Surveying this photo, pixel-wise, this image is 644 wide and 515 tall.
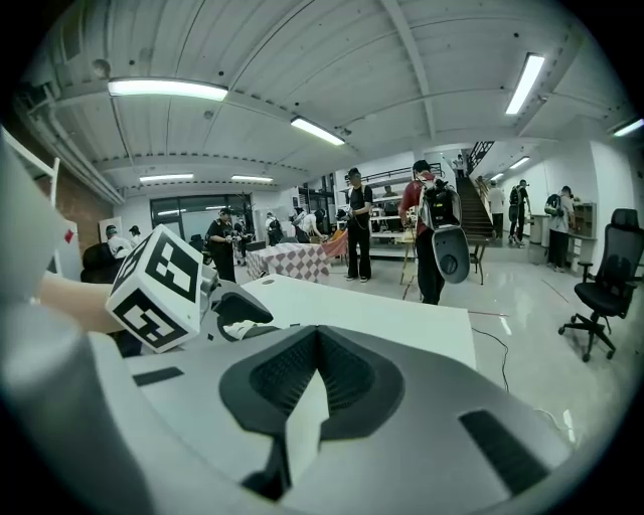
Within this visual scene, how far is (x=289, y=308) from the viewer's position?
17.27 inches

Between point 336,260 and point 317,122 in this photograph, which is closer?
point 317,122

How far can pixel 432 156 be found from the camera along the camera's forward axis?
216.93 inches

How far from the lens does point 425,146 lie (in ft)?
8.21

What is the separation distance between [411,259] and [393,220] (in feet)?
3.12

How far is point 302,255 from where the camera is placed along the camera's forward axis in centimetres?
139.0

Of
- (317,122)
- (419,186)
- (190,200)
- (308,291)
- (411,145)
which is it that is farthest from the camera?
(190,200)

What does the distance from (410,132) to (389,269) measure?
115.46 inches

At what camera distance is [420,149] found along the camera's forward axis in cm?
259.4

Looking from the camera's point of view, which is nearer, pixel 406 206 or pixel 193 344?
pixel 193 344

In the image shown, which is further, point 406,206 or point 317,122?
point 317,122

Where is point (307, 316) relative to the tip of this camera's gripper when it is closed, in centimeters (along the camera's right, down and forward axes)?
(-3.0, 11.7, 28.3)

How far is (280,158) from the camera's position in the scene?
343.4cm

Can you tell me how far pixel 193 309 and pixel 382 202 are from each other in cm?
366.3

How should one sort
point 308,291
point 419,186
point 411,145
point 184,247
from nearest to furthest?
point 184,247 < point 308,291 < point 419,186 < point 411,145

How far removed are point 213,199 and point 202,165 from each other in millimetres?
1835

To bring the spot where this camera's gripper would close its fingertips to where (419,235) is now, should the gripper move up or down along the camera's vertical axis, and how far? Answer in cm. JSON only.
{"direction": "up", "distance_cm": 20.1}

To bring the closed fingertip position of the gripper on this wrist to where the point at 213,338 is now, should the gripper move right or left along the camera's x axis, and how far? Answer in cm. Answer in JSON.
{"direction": "left", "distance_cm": 10.3}

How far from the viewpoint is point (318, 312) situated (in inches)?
15.82

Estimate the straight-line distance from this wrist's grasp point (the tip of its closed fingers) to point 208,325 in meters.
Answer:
0.12

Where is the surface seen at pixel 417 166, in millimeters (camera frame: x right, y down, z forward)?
(942, -852, 1222)

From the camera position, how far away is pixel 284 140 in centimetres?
264.1

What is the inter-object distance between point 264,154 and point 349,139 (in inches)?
78.50

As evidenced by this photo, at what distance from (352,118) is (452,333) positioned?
10.309ft

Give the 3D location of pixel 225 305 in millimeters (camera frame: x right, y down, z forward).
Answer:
(-134, 74, 187)

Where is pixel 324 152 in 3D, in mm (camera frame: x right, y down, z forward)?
(87, -2515, 3372)

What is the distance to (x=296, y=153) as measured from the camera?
3277 mm
